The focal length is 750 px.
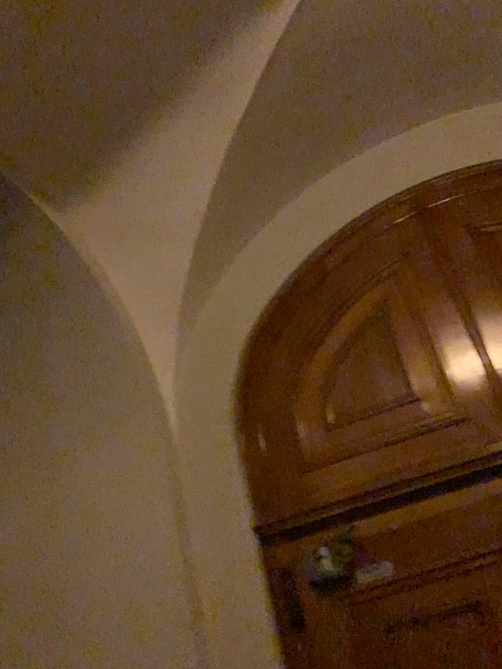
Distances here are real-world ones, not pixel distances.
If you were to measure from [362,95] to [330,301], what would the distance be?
1098 millimetres

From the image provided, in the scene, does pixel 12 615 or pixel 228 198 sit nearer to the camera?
pixel 12 615

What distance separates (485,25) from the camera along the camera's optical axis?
3558 mm

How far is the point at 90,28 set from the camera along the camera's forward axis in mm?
3103

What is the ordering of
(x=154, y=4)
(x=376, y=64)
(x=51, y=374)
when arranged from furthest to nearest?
(x=51, y=374), (x=376, y=64), (x=154, y=4)

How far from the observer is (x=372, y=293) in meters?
4.06

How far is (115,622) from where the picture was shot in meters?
3.62

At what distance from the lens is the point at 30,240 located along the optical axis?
3.81m

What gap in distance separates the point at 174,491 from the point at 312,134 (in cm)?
205

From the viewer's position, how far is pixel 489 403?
3.60 meters

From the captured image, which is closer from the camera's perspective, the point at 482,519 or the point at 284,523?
the point at 482,519

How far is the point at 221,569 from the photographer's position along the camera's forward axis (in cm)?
376

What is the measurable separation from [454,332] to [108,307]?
1821mm

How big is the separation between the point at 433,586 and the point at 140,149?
248 centimetres

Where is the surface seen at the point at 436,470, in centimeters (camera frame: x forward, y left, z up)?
(358, -87, -64)

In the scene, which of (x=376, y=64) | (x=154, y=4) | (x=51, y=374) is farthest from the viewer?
(x=51, y=374)

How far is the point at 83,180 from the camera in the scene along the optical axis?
3.84m

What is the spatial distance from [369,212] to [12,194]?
1.91 meters

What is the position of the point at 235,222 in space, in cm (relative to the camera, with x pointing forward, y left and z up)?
(434, 9, 65)

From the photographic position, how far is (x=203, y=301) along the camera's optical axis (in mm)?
4370

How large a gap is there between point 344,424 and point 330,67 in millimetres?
1789

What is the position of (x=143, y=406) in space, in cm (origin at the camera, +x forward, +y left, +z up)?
(405, 58, -39)
